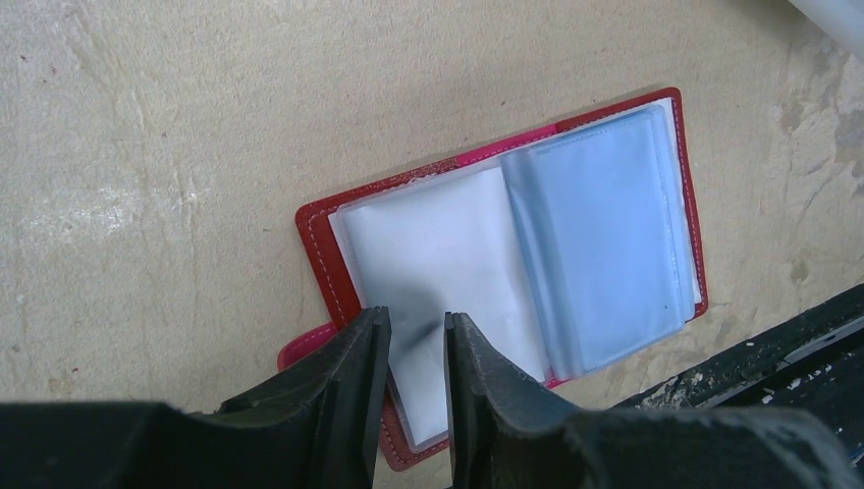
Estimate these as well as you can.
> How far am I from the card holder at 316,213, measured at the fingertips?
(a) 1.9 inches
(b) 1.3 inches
(a)
